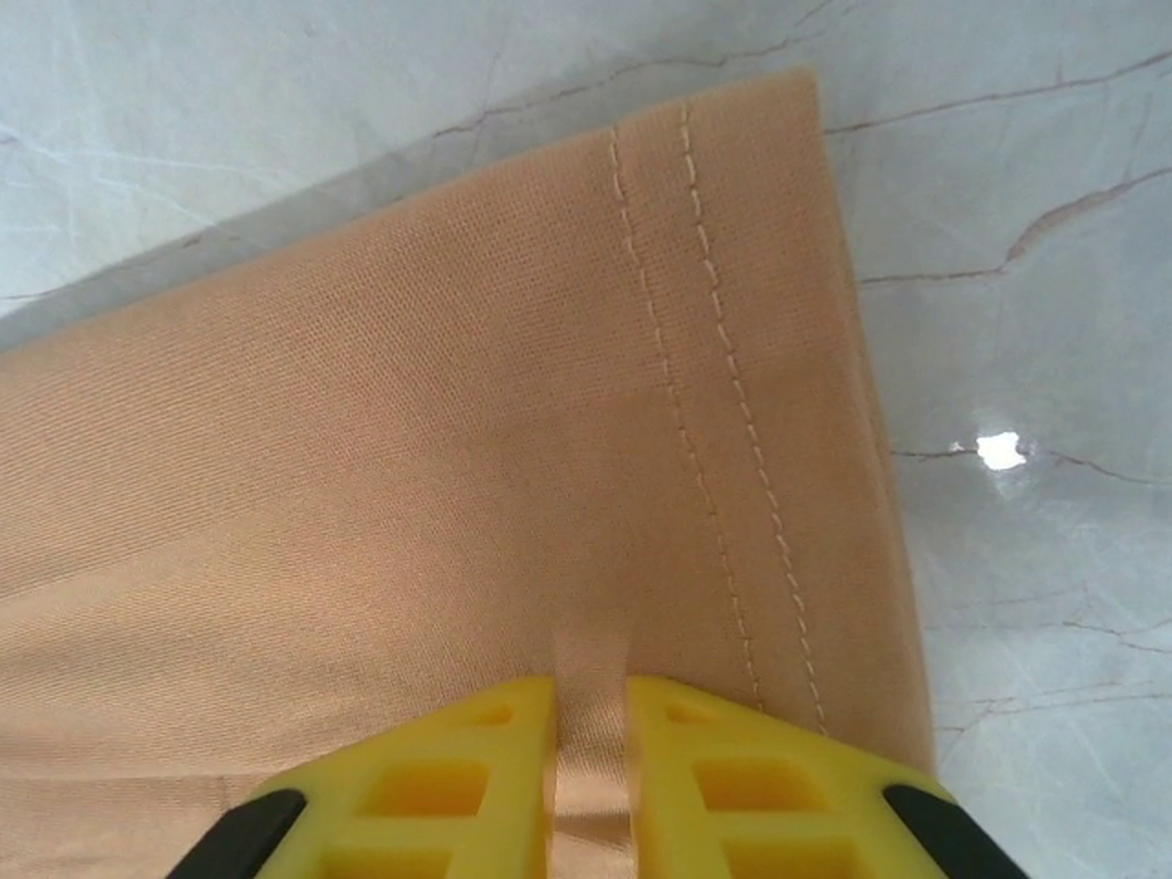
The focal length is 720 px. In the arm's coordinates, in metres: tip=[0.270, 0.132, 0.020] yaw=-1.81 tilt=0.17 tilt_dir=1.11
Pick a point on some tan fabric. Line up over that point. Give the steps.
Tan fabric: at (539, 420)
Spot straight below the gripper: (591, 703)
Error right in the image ≈ -0.006 m
Error up in the image ≈ 0.039 m
Image right, in the arm's axes = (cos(yaw), sin(yaw)) = (cos(-1.81), sin(-1.81)) = (-0.237, -0.972)
Image up, in the arm's axes = (-sin(yaw), cos(yaw)) = (0.972, -0.237)
Move = error right * image right + error up * image up = -0.006 * (-0.237, -0.972) + 0.039 * (0.972, -0.237) = (0.039, -0.003) m
New position = tip + move = (0.270, 0.132) + (0.039, -0.003) = (0.309, 0.129) m
Length of the move = sqrt(0.039^2 + (-0.003)^2) = 0.039 m
Lined up before the move (within 0.02 m)? 0.039 >= 0.02, so no
